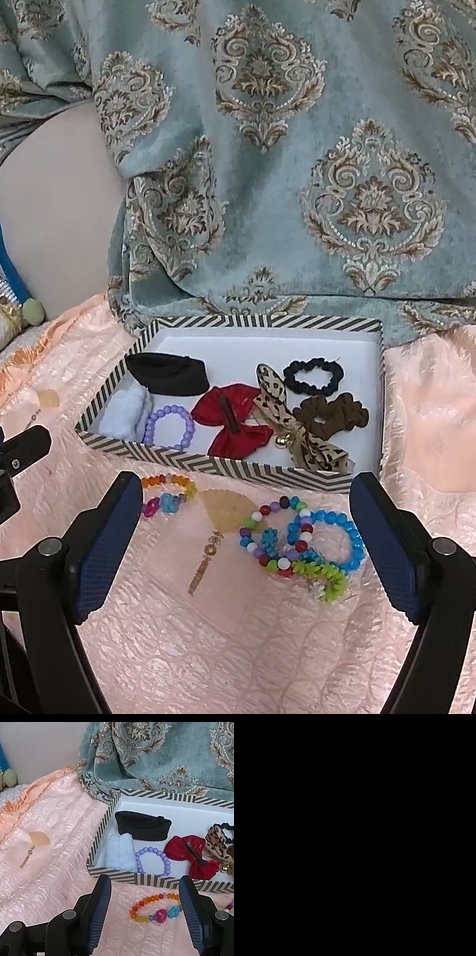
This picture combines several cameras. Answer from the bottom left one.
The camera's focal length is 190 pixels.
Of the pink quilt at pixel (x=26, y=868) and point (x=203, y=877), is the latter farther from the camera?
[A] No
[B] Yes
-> A
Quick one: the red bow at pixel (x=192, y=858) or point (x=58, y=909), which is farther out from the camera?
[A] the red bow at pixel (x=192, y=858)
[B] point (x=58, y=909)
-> A
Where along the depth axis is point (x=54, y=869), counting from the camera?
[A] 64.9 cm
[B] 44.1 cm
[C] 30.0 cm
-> C
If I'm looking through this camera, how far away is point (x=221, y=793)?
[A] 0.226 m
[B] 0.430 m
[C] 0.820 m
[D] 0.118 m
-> B
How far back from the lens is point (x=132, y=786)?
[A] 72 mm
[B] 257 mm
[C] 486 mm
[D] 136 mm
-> C
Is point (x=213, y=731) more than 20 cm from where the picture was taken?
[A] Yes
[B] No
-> A
